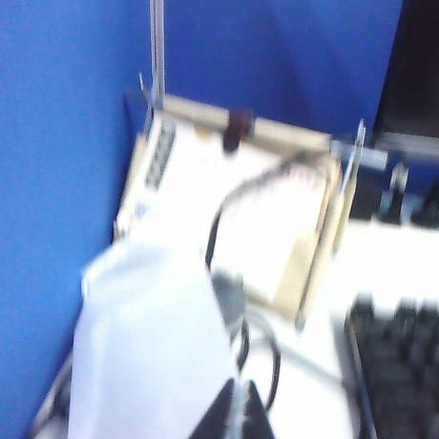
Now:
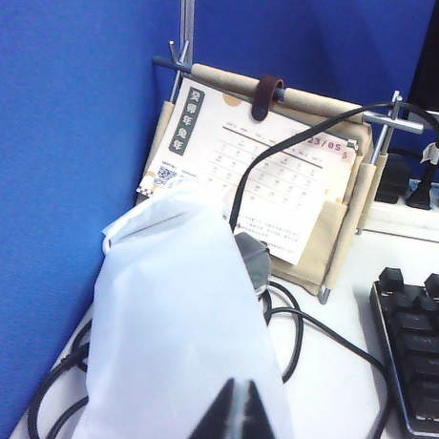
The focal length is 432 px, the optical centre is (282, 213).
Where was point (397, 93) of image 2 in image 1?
[362, 122]
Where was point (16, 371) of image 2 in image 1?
[1, 427]
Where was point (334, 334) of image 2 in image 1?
[310, 363]
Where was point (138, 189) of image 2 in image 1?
[115, 225]
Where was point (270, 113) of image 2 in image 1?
[242, 143]
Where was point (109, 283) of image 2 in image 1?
[88, 331]
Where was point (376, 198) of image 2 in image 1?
[350, 217]
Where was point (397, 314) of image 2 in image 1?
[369, 341]
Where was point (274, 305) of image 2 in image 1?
[252, 336]
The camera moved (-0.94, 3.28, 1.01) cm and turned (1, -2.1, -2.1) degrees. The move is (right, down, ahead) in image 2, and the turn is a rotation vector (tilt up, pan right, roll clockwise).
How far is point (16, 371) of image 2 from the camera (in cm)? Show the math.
In image 1: (1, 427)
Lens distortion: small
Corrected for the turn = (1, 427) rotated by (-1, 2.1, 2.1) degrees = (13, 421)
Parallax in y = 421 - 371 = 50 px
Pixels from centre = 421 - 213 = 208 px
Depth = (focal length * move down - pixels from centre * move ahead) / parallax = (432 * 3.28 - 208 * 1.01) / 50 = (1416.96 - 210.08) / 50 = 1206.88 / 50 = 24.1 cm
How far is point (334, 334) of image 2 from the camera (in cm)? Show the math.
In image 1: (310, 363)
Lens distortion: small
Corrected for the turn = (310, 363) rotated by (-1, 2.1, 2.1) degrees = (320, 373)
Parallax in y = 373 - 334 = 39 px
Pixels from centre = 373 - 213 = 160 px
Depth = (focal length * move down - pixels from centre * move ahead) / parallax = (432 * 3.28 - 160 * 1.01) / 39 = (1416.96 - 161.6) / 39 = 1255.36 / 39 = 32.2 cm
